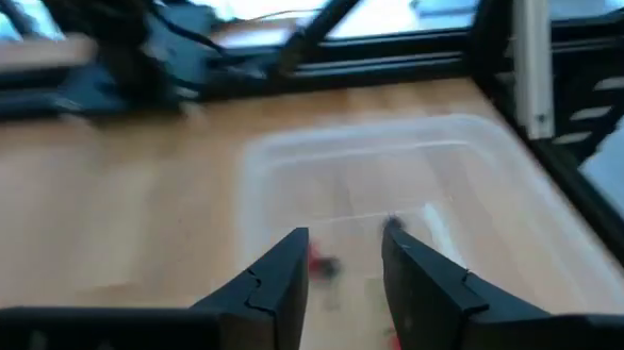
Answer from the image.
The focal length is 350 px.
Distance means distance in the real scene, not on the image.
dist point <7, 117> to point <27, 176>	9.1 cm.
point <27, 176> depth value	29.4 cm.
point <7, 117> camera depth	33.9 cm.
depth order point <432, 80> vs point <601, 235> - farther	Point <432, 80>.
